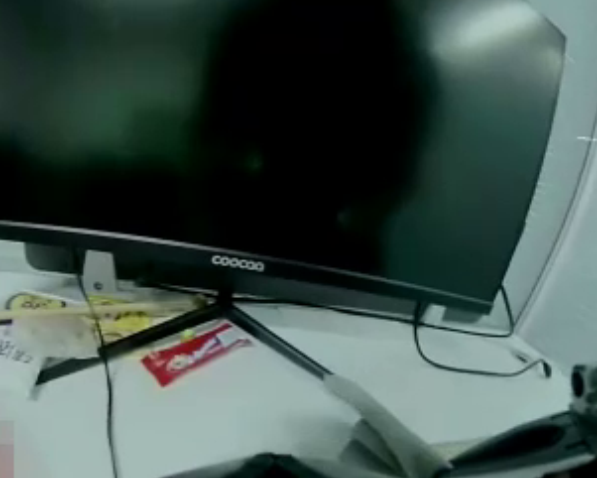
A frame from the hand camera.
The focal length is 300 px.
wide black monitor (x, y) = [238, 62]
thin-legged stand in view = yes
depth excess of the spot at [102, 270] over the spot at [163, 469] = 7.5 in
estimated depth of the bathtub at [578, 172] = not found
